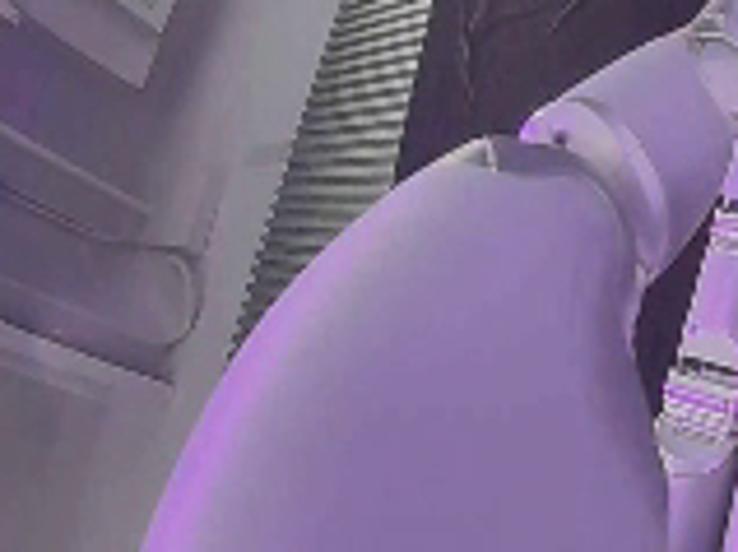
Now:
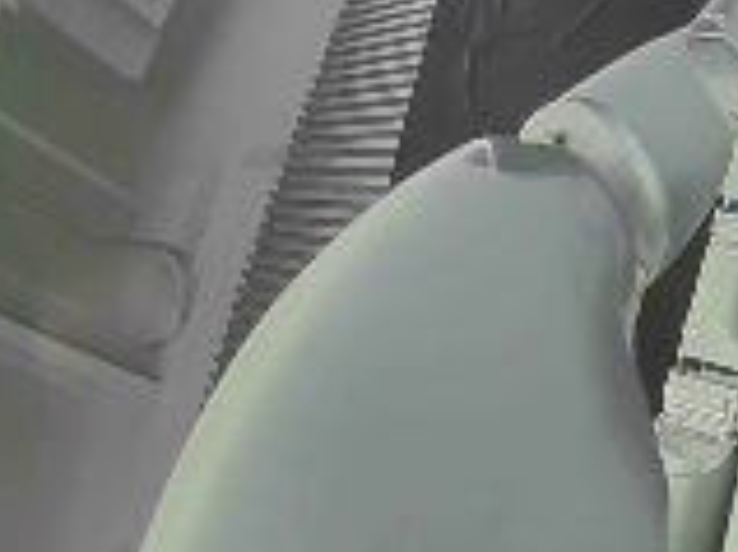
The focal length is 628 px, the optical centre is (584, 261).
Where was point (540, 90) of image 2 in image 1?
[541, 81]
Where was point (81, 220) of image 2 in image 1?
[88, 227]
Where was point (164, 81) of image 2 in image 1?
[166, 84]
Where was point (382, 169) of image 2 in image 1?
[387, 159]
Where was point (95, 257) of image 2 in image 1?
[103, 263]
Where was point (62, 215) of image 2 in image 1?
[69, 224]
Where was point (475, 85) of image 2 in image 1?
[477, 70]
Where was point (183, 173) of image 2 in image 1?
[188, 175]
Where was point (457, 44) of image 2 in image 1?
[457, 29]
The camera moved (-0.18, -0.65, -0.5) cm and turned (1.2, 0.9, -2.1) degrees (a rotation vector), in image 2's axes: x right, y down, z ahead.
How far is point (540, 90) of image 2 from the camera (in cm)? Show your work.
Match in image 1: (541, 81)
Lens distortion: too large to triangulate
Depth by eye ≈ 102.2 cm
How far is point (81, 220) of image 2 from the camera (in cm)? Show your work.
Match in image 1: (88, 227)
Lens distortion: too large to triangulate
Depth by eye ≈ 149.8 cm
